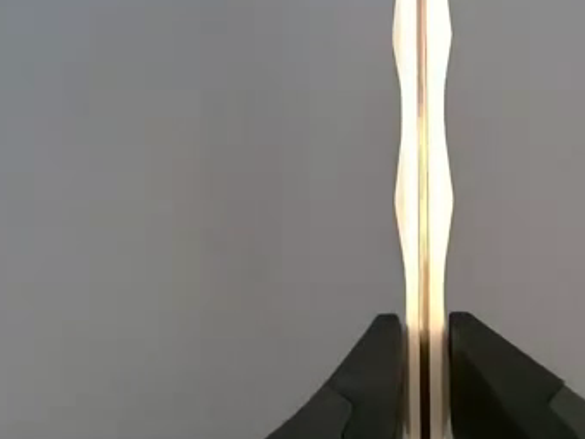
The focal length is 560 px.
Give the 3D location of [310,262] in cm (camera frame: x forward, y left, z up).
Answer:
(14.7, -0.5, -1.1)

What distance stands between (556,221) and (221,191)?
9.4 cm

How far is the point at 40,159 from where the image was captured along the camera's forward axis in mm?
152

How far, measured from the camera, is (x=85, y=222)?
0.488 ft

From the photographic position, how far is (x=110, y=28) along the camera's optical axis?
0.522ft

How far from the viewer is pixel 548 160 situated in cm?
15.4

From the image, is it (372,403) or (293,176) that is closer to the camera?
(372,403)

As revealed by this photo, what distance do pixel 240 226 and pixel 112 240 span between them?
3.2cm

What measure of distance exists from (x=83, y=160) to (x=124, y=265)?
0.097 feet

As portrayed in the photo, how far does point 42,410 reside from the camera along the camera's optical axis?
0.14 meters

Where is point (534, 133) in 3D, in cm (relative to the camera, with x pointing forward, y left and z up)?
(15.5, -7.0, 2.5)

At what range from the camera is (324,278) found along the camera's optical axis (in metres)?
0.15

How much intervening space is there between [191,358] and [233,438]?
0.02m

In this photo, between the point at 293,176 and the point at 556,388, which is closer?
the point at 556,388

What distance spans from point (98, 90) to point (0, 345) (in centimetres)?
6.8

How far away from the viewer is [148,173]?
0.497ft

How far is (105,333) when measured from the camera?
14.3 cm

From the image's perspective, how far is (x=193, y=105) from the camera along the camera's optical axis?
0.15 meters

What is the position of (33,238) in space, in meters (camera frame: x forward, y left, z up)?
(0.148, 0.063, -0.005)

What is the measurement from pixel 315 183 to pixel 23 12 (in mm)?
89

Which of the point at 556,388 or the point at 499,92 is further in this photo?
the point at 499,92
